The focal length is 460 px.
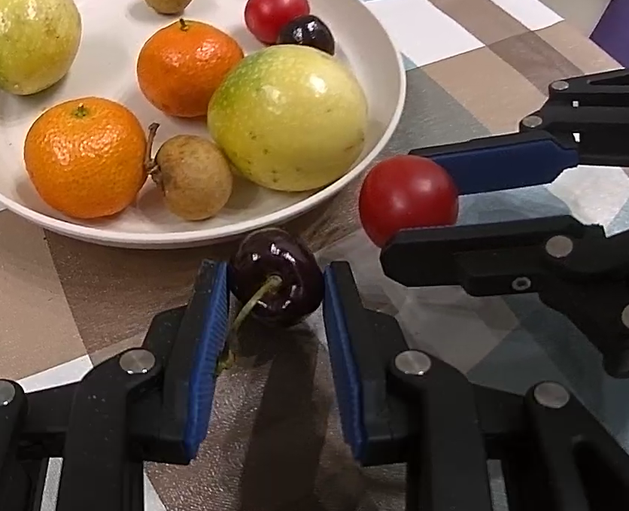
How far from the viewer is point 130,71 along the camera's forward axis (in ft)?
0.78

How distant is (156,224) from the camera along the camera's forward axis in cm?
19.2

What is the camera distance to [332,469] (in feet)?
0.53

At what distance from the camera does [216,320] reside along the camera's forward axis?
10.7 cm

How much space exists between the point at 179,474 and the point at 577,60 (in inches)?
17.31

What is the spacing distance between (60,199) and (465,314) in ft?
0.59

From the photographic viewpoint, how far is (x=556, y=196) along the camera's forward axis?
0.25 metres

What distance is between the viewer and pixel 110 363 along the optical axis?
80mm

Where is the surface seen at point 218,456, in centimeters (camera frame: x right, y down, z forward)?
(-3.3, 7.5, 15.6)

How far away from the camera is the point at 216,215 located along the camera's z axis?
19.8cm

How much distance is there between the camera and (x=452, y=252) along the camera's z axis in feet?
0.42

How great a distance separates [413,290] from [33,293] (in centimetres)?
16.4

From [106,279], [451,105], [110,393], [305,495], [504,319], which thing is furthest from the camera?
[451,105]

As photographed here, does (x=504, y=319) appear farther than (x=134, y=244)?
Yes

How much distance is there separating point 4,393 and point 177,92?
17.0 cm

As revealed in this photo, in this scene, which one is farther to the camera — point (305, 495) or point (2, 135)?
point (2, 135)

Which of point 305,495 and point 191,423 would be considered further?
point 305,495

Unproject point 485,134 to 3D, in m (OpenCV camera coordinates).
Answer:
(0.109, -0.072, 0.272)

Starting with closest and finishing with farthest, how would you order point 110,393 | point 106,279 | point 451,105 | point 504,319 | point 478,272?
point 110,393 → point 478,272 → point 106,279 → point 504,319 → point 451,105

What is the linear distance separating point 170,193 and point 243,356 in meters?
0.07

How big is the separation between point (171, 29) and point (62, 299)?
137 millimetres

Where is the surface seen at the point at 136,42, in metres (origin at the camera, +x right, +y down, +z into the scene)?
(-0.111, -0.129, 0.250)

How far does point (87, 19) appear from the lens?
24.7cm
